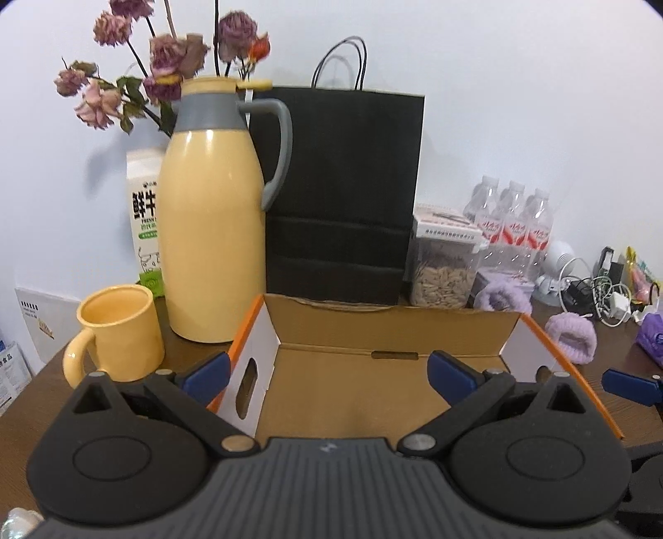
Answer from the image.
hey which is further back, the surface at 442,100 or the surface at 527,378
The surface at 442,100 sits farther back.
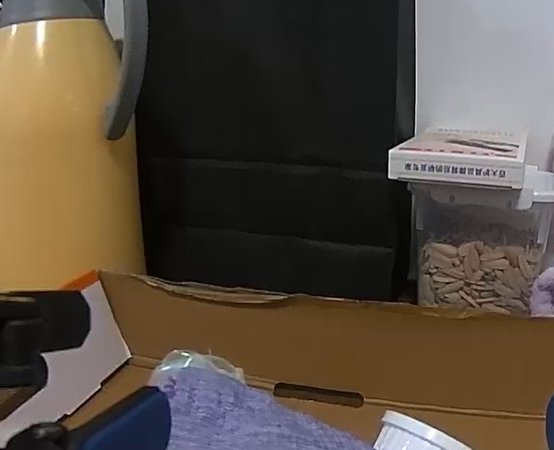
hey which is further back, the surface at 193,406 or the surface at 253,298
The surface at 253,298 sits farther back.
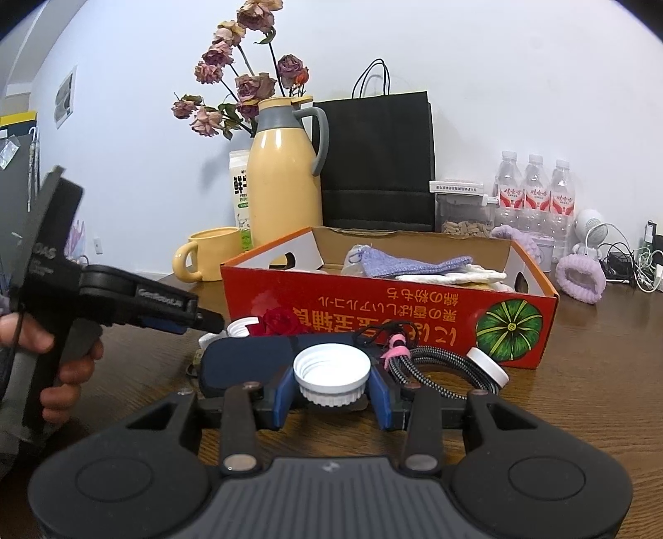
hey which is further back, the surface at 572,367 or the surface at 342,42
The surface at 342,42 sits farther back.
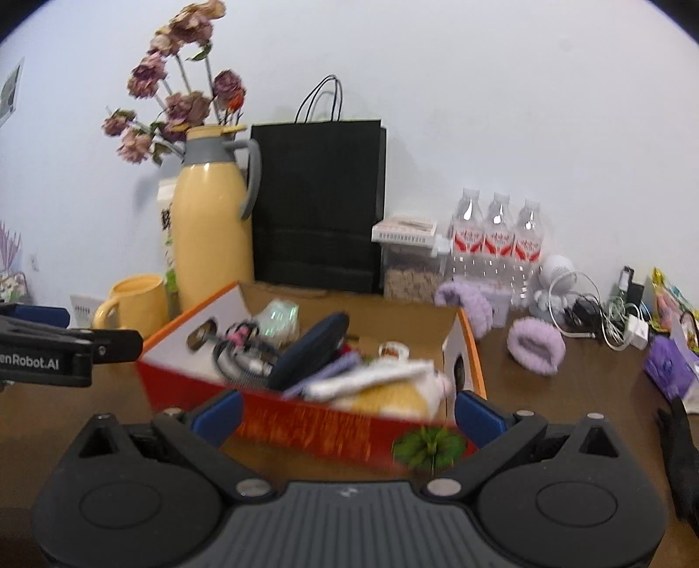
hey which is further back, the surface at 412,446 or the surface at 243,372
The surface at 243,372 sits farther back.
